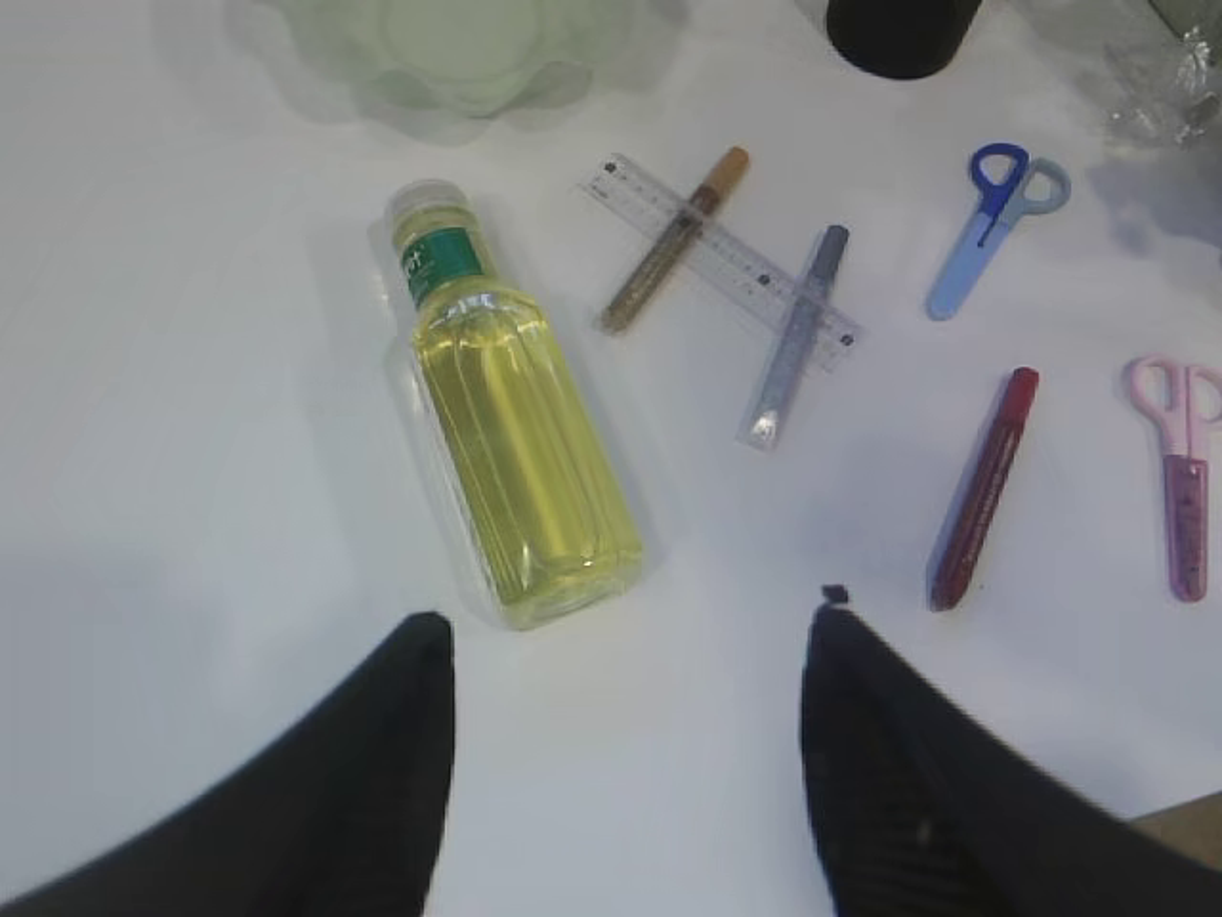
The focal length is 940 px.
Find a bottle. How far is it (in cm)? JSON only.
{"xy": [548, 520], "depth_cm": 35.6}
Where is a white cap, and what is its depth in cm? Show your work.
Position in the image: (430, 191)
Endpoints: (385, 210), (461, 189)
Size in pixels = sqrt((461 - 385)^2 + (210 - 189)^2) = 79 px
Actual size ≈ 3.6 cm
Depth = focal length * actual size / size in pixels = 940 * 3.6 / 79 = 42.8 cm
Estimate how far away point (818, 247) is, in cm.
48.5
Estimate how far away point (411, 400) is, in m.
0.437
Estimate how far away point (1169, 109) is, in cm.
53.8
